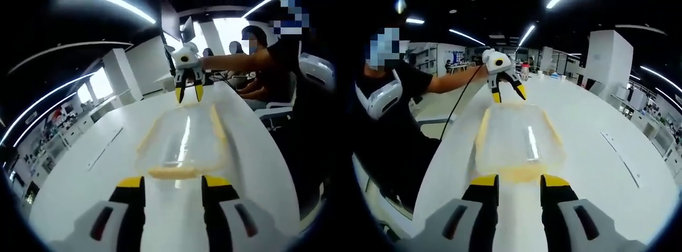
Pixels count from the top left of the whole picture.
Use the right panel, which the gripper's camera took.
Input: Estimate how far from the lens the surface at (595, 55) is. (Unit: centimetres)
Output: around 211 cm
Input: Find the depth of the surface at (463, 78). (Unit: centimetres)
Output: around 38 cm
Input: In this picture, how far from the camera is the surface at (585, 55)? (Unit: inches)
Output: around 100 in
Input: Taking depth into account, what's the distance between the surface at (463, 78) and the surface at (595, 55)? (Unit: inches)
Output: around 139 in
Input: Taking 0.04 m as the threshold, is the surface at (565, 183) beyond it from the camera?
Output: yes
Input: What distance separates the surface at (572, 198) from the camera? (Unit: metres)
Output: around 0.06 m
